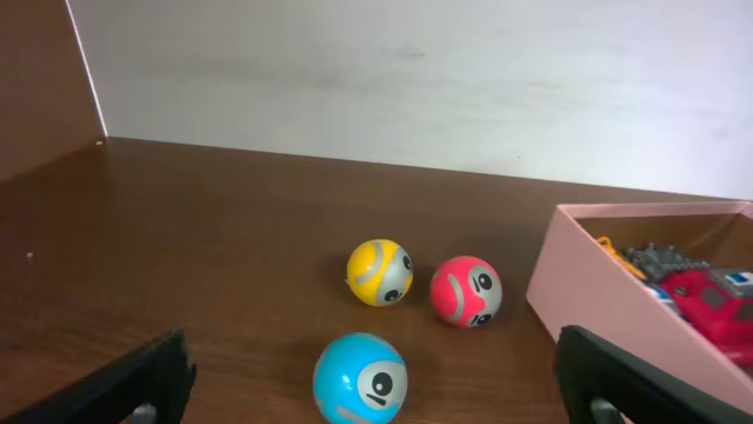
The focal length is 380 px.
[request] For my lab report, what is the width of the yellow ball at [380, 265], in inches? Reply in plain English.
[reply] The yellow ball at [380, 265] is approximately 2.2 inches in width.
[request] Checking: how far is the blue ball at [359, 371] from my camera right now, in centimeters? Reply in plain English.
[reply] The range from the camera to the blue ball at [359, 371] is 22.0 centimeters.
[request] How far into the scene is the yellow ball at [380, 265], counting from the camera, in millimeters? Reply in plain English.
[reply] The yellow ball at [380, 265] is at a depth of 319 millimeters.
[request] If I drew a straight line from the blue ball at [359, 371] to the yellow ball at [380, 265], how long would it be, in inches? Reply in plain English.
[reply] The blue ball at [359, 371] and the yellow ball at [380, 265] are 4.4 inches apart.
